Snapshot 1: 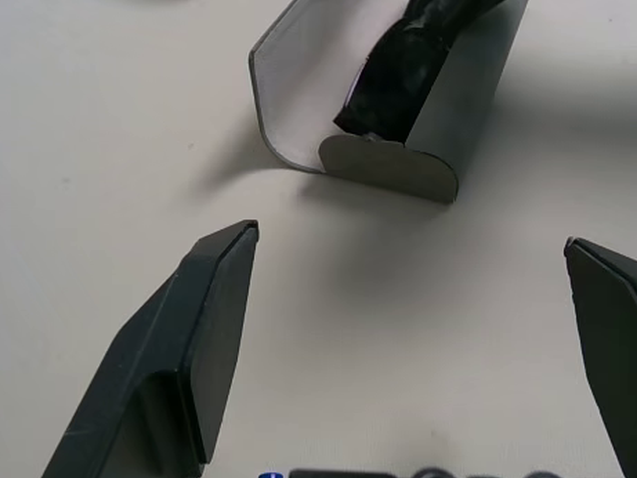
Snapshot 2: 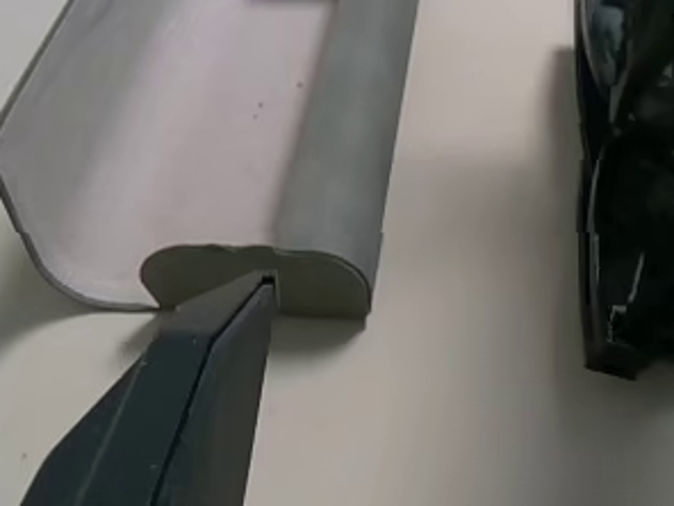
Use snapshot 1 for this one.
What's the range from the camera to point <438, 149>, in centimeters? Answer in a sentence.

The distance from the camera to point <438, 149> is 19.7 cm.

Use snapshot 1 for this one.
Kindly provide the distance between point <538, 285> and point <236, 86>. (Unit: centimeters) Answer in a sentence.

The real-world distance between point <538, 285> and point <236, 86> is approximately 18.6 cm.

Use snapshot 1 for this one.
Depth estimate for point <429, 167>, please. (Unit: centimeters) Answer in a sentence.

Measured from the camera, point <429, 167> is 20.1 cm away.

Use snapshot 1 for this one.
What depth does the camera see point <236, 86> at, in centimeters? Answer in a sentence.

Along the camera's viewing axis, point <236, 86> is 28.9 cm out.

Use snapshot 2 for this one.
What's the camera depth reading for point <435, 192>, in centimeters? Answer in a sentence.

As far as I can tell, point <435, 192> is 25.8 cm from the camera.

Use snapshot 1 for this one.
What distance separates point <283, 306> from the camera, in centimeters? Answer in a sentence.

The picture puts point <283, 306> at a depth of 19.7 cm.

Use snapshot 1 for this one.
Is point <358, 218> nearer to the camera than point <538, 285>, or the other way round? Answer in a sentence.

Comparing point <538, 285> and point <358, 218>, the smaller distance from the camera belongs to point <538, 285>.

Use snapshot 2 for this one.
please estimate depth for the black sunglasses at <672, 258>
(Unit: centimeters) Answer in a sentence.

The distance between the lens and the black sunglasses at <672, 258> is 21.3 cm.

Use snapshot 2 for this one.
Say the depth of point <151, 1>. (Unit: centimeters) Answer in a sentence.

The range from the camera to point <151, 1> is 29.9 cm.

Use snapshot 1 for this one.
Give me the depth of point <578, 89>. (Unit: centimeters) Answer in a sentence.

The distance between the camera and point <578, 89> comes out to 24.8 cm.

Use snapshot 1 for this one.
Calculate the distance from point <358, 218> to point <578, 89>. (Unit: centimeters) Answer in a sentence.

Measured point to point, point <358, 218> and point <578, 89> are 12.9 cm apart.

